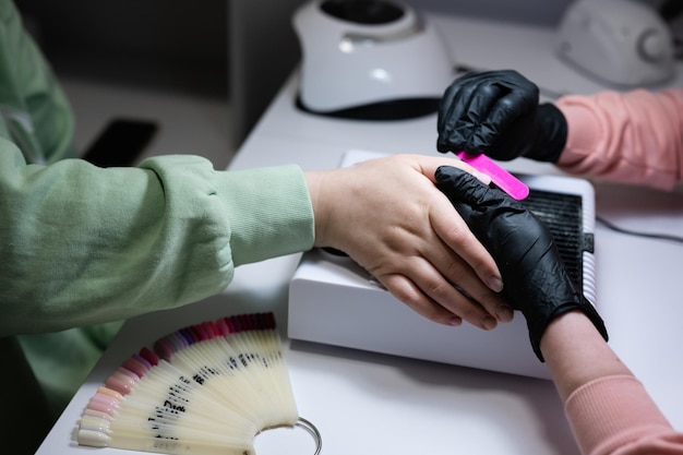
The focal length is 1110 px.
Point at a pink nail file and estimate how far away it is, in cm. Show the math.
Pixel: (496, 175)
Edges: (454, 152), (527, 195)
Size in the image = sqrt((527 - 454)^2 + (195 - 152)^2) = 85 px
True size: about 7.1 cm
Distance = focal length * true size / size in the image = 1110 * 7.1 / 85 = 92.7 cm
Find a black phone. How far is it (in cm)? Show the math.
Pixel: (121, 142)
Edges: (86, 160), (156, 123)
Size in the image = sqrt((156 - 86)^2 + (160 - 123)^2) = 79 px
True size: about 10.6 cm
Distance = focal length * true size / size in the image = 1110 * 10.6 / 79 = 148.9 cm
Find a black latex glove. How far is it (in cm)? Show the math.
Pixel: (518, 253)
Edges: (448, 166), (606, 338)
Size in the image = sqrt((606 - 448)^2 + (338 - 166)^2) = 234 px
True size: about 18.1 cm
Distance = focal length * true size / size in the image = 1110 * 18.1 / 234 = 85.9 cm
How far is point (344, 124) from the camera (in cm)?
122.4
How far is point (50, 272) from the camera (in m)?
0.849
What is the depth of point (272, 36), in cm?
147.2
